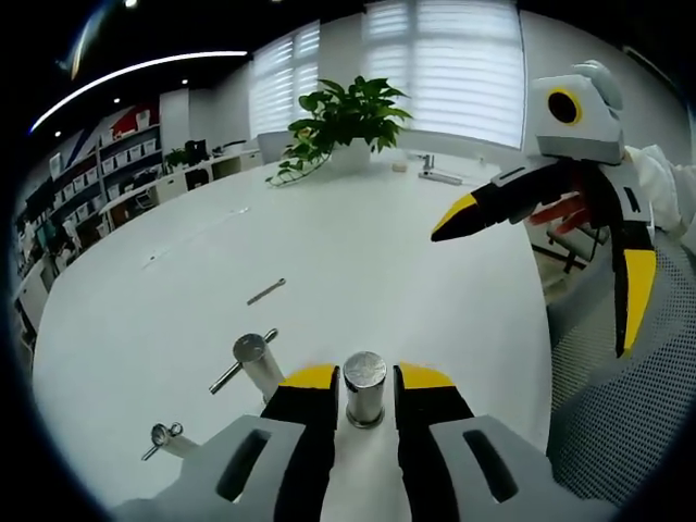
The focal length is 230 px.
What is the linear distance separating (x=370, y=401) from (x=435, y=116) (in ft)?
7.864

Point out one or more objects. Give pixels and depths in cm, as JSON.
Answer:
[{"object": "fitted pin", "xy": [257, 360], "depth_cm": 9.8}, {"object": "bare metal pin", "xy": [364, 382], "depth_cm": 9.2}]

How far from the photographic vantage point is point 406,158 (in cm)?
115.0

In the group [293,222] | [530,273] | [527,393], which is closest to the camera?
[527,393]

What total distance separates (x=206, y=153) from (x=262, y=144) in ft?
7.185

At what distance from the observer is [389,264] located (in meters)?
0.285

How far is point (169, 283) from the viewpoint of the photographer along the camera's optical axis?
0.243 m

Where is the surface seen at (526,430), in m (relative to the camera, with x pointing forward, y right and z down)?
(0.104, 0.121, 0.121)

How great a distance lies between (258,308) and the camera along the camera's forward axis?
0.217 meters

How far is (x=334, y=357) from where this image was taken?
174 mm

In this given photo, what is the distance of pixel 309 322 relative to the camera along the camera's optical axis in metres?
0.205

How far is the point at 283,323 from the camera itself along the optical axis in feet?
0.662

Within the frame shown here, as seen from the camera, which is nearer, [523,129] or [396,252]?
[396,252]

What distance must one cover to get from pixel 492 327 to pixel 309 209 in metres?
0.393

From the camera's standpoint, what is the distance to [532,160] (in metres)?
0.140

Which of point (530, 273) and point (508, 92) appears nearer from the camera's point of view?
point (530, 273)

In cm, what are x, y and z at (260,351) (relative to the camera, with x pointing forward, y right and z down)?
(10.2, -5.1, 4.3)

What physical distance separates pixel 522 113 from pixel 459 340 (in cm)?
232.8
